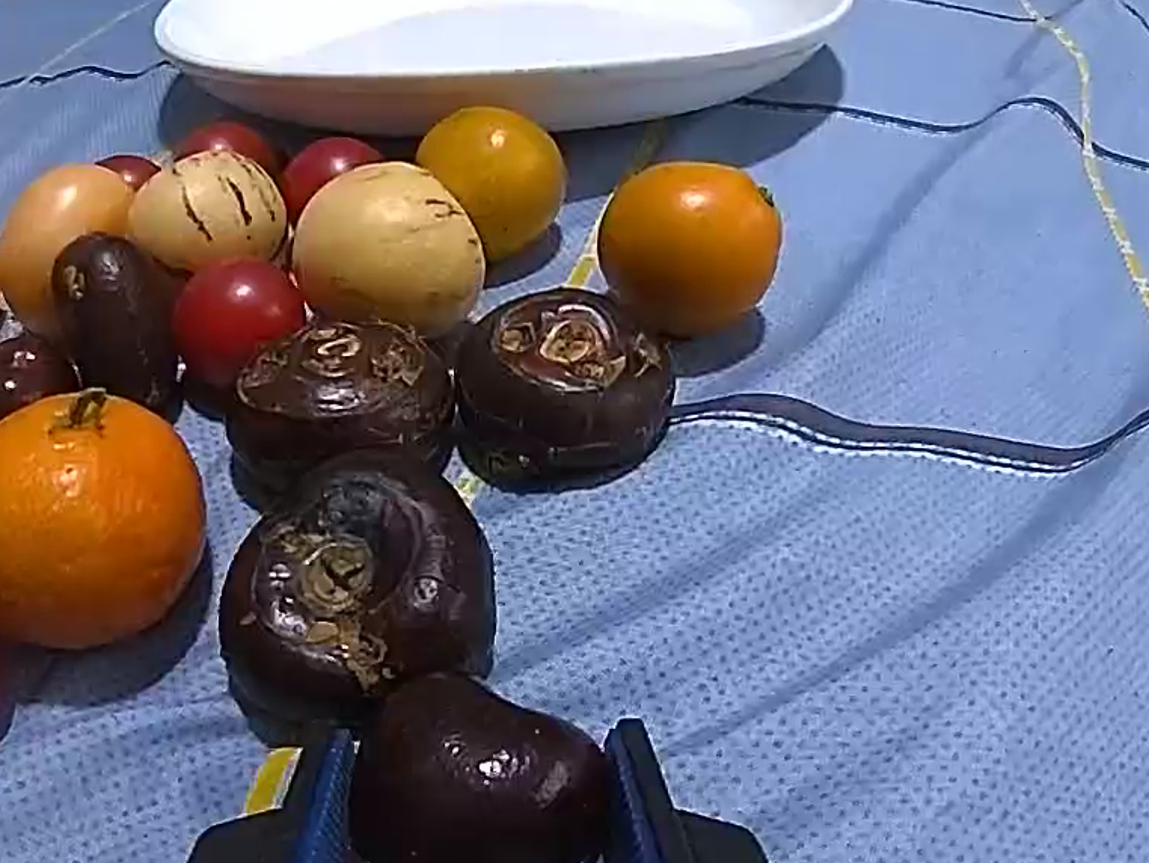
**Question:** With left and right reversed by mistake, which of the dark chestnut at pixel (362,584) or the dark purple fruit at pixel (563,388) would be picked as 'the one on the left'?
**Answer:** the dark purple fruit

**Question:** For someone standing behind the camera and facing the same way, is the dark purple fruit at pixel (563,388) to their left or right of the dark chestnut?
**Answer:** right

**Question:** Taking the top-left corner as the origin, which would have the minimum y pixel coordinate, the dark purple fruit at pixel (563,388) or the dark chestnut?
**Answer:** the dark purple fruit

